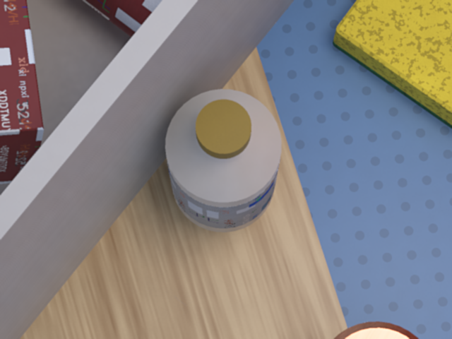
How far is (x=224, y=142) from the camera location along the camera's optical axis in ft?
2.423

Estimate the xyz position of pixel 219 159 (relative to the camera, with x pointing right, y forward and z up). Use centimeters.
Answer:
(-0.3, 75.5, 0.6)

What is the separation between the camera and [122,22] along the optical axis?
2.817ft

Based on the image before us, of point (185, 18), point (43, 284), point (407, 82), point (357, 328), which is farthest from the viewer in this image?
point (407, 82)

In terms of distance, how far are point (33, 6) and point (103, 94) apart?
0.838 ft

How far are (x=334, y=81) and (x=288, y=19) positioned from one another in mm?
51

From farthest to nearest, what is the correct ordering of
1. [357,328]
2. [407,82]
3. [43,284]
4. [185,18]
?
[407,82] → [43,284] → [357,328] → [185,18]

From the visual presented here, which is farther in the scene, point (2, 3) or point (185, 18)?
point (2, 3)

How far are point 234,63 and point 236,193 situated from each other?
0.430 feet

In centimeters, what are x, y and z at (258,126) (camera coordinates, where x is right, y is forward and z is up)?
(1.8, 76.7, 2.4)

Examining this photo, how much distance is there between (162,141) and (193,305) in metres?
0.107

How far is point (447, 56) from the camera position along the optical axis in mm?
869

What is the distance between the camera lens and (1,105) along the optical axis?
0.732m

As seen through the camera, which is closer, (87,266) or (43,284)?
(43,284)

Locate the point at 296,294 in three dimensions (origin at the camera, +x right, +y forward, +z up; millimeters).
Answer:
(44, 870, -79)

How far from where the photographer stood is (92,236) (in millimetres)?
850

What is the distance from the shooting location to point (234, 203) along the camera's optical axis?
0.782 meters

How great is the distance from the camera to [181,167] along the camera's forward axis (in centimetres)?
77.3

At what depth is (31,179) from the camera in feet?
2.168

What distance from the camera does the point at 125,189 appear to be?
33.05 inches

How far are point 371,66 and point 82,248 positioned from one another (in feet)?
0.713

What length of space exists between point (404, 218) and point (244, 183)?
15.3 cm

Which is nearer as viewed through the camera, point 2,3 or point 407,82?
point 2,3
